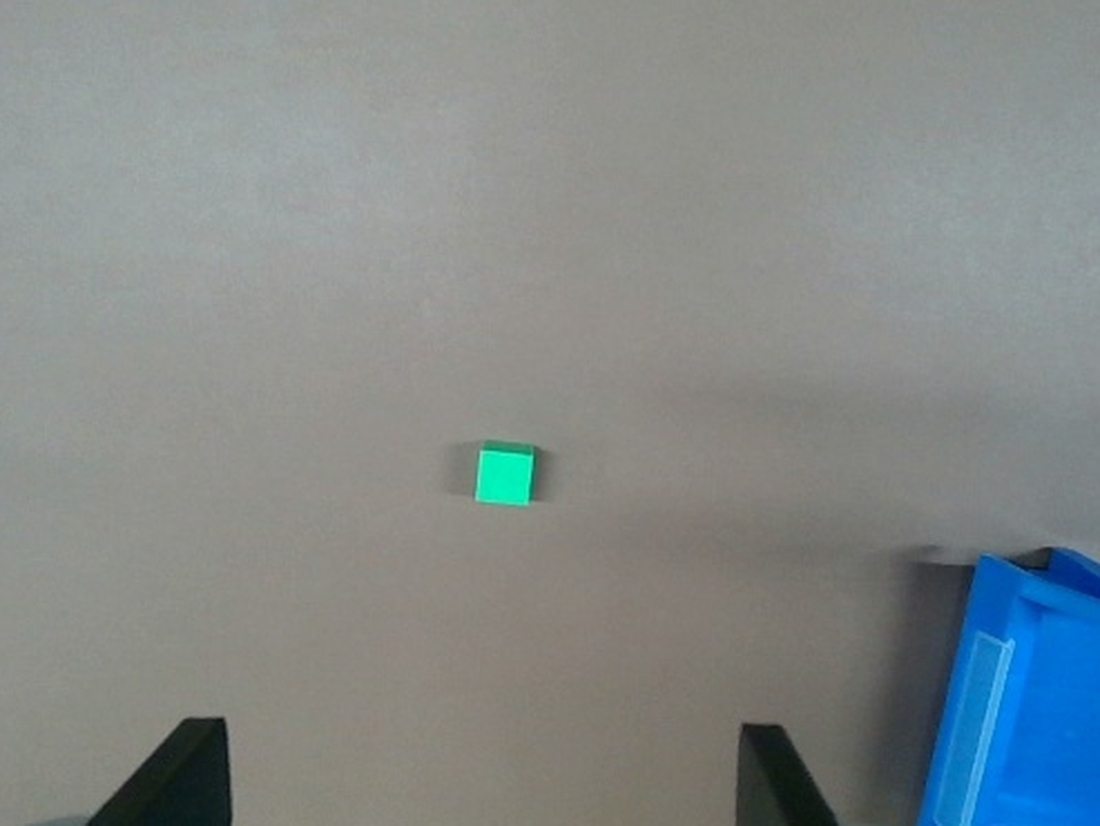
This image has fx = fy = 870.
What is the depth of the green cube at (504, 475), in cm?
58.0
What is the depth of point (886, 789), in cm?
63.5
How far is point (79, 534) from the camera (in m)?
0.61
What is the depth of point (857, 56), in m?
0.54
